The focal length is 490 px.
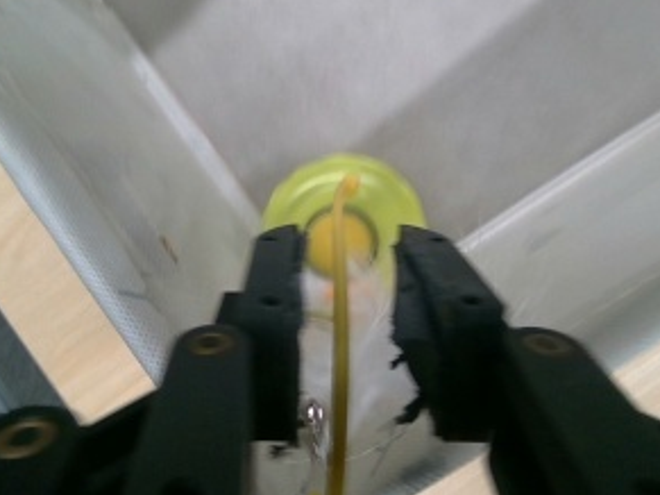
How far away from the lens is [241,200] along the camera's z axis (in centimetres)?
30.2

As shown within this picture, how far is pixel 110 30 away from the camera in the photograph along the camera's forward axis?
291 millimetres

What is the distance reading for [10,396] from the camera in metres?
1.01

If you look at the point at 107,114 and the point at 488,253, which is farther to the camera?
the point at 488,253

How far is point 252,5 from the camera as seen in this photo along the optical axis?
29.2 cm

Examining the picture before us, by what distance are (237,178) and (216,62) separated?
0.235ft

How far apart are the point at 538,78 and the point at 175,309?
0.794ft

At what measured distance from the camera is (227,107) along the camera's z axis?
0.982 ft

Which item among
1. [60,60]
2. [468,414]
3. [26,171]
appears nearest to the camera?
[468,414]

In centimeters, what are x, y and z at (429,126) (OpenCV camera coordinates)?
(5.8, -7.1, 28.9)

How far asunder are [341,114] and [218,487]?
0.27 metres

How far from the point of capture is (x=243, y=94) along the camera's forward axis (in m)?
0.30

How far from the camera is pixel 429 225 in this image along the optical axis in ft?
0.97

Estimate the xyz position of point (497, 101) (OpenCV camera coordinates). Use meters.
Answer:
(0.096, -0.084, 0.285)

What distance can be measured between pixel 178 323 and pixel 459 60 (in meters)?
0.23

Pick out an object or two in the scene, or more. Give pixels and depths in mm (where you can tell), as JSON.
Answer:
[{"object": "shuttlecock", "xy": [368, 330]}, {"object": "grey fabric bin", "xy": [461, 73], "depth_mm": 285}]

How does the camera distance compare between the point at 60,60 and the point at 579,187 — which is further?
the point at 579,187

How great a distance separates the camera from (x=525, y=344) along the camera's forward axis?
7.3cm
